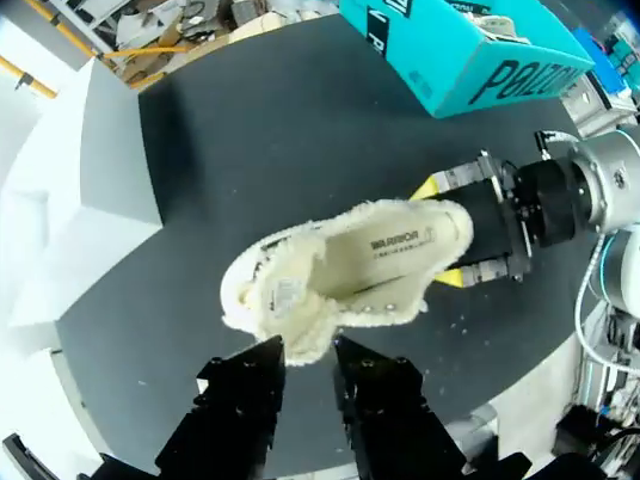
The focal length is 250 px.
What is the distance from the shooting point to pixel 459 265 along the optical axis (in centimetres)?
23.7

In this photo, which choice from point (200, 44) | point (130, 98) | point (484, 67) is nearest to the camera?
point (484, 67)

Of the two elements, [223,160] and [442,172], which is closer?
[442,172]

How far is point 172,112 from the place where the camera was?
30.8 centimetres

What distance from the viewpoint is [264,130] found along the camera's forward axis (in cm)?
29.6

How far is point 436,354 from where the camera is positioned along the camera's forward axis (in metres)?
0.258

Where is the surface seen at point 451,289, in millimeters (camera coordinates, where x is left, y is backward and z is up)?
(-156, -265, -57)

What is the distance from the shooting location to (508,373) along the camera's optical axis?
24.9cm

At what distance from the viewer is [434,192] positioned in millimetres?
236

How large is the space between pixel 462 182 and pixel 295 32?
13.89 inches

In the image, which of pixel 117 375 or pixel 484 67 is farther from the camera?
pixel 117 375

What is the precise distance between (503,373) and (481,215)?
0.225 meters

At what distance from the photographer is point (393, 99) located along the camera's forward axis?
0.294 metres

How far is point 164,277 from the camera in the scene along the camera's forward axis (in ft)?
0.918

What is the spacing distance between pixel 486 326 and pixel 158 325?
16.92 inches

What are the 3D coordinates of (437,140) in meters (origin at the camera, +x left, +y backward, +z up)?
(-0.153, -0.285, 0.130)

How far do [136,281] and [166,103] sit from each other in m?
0.285

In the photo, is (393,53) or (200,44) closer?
(393,53)

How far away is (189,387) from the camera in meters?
0.262

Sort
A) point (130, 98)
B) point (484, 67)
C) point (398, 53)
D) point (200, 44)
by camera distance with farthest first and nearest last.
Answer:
point (200, 44)
point (130, 98)
point (398, 53)
point (484, 67)

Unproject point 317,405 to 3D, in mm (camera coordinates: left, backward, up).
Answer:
(1, -256, -198)

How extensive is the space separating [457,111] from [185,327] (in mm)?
462

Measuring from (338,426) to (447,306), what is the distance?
0.199 metres
